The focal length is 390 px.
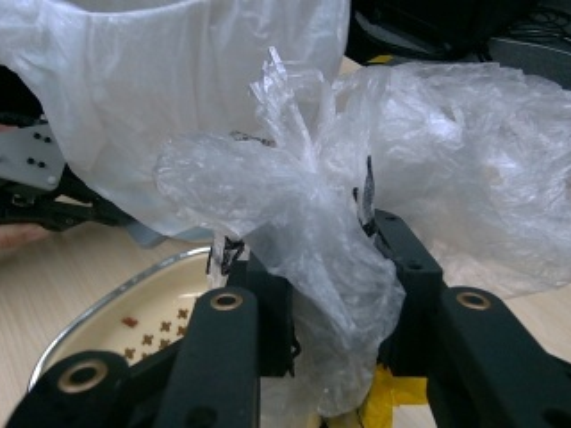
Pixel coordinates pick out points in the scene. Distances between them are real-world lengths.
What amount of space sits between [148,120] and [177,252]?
0.553 ft

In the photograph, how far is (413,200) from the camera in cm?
12.8

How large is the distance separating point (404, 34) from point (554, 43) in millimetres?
670

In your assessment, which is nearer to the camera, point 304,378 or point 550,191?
point 304,378

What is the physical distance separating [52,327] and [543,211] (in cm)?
38.2

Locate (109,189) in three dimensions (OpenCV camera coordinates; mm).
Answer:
(-137, -19, 304)

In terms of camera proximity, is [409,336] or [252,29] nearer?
[409,336]

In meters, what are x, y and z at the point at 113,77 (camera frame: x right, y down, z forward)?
(-0.100, -0.080, 0.227)

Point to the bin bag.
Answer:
(156,81)

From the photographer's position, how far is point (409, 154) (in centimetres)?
12.2

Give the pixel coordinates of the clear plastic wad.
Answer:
[413, 168]

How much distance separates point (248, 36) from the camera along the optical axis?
242 millimetres

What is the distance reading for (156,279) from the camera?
236 millimetres

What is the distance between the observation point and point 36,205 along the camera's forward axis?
31.6 centimetres

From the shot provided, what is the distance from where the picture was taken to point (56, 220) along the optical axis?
1.087ft

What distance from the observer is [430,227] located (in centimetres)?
12.6

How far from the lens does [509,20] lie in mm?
1692

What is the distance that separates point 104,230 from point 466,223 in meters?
0.380
